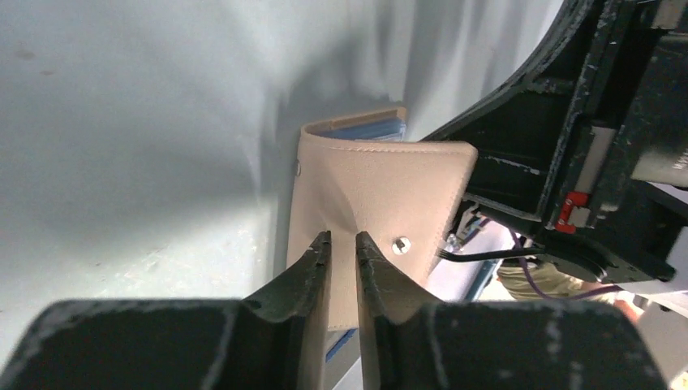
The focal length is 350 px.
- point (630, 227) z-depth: 258 mm.
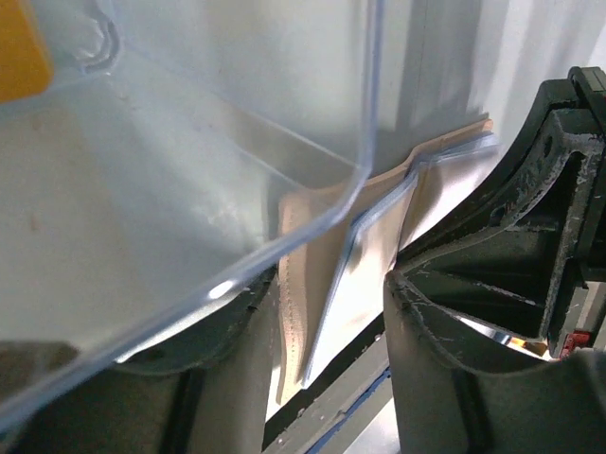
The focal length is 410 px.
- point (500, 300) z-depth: 176 mm.
